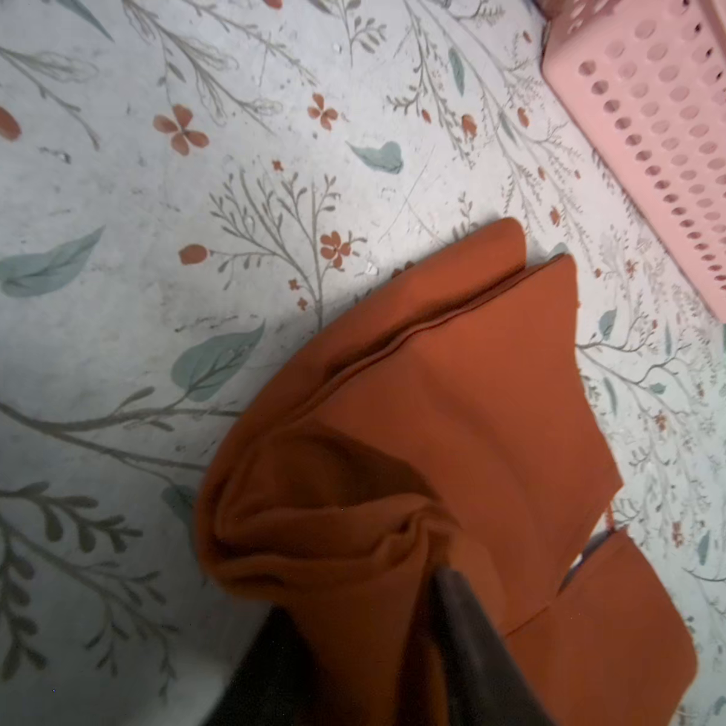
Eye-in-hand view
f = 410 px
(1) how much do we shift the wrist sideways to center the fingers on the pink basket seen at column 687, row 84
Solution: 18 centimeters to the right.
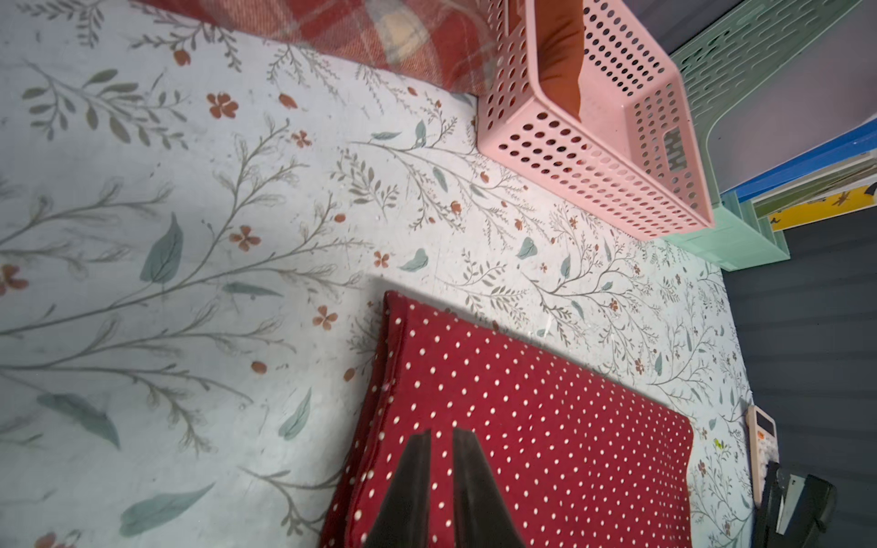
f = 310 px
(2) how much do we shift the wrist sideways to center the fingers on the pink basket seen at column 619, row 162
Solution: 17 centimeters to the right.
